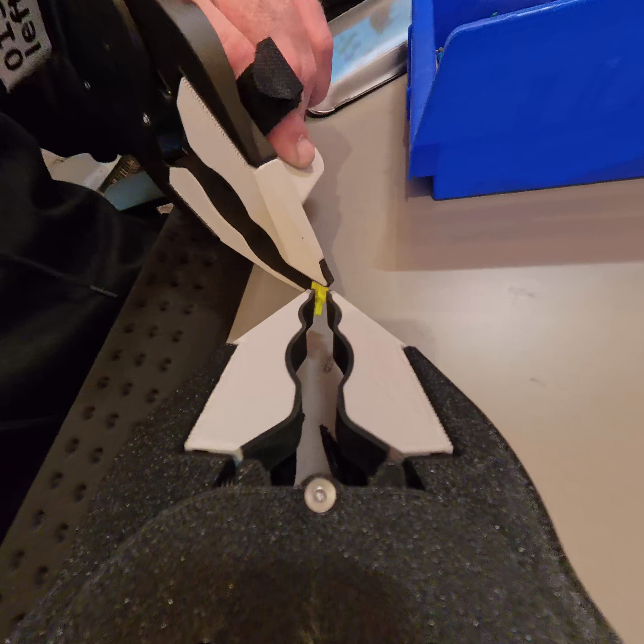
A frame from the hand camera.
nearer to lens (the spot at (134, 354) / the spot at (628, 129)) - the spot at (628, 129)
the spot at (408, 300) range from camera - 0.181 m
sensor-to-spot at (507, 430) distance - 0.140 m
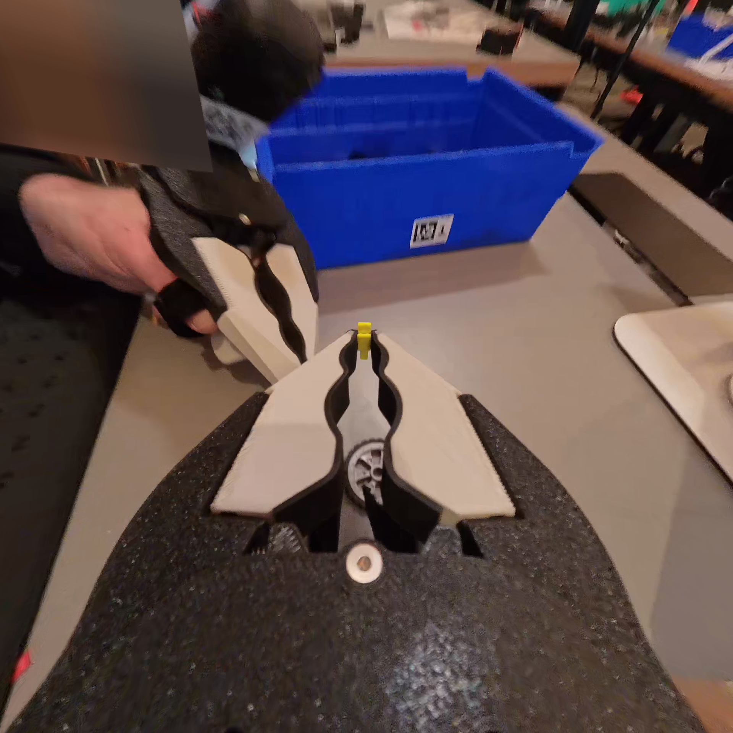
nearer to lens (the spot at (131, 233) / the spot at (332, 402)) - the spot at (332, 402)
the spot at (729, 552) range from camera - 0.184 m
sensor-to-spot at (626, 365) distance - 0.259 m
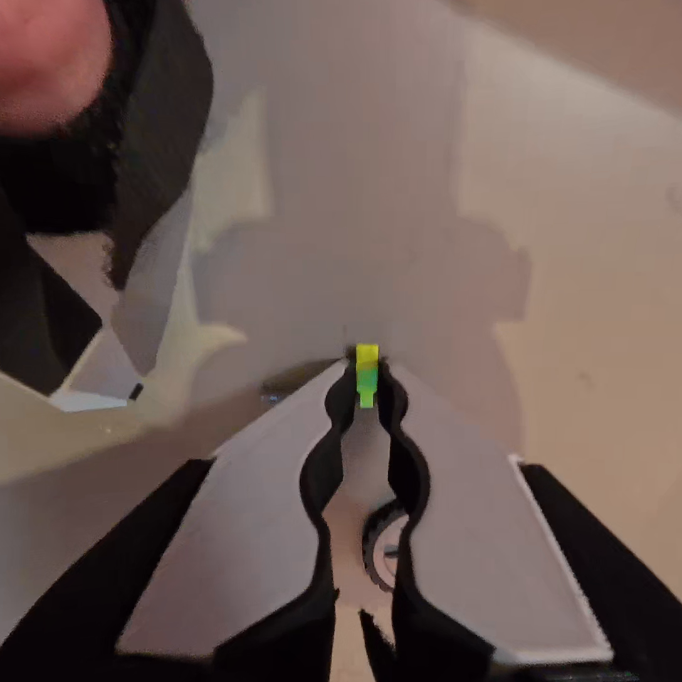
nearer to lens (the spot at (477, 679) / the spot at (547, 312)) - the spot at (477, 679)
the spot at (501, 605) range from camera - 0.063 m
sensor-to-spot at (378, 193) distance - 0.141 m
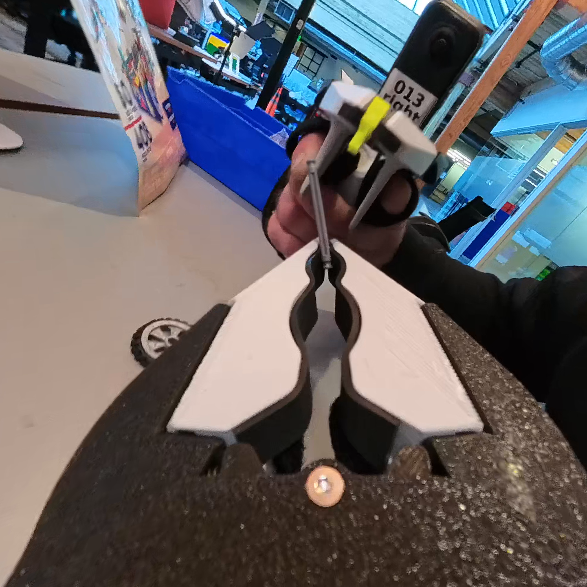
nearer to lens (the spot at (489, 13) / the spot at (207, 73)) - the spot at (207, 73)
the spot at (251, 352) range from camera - 0.082 m
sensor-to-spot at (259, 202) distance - 0.506 m
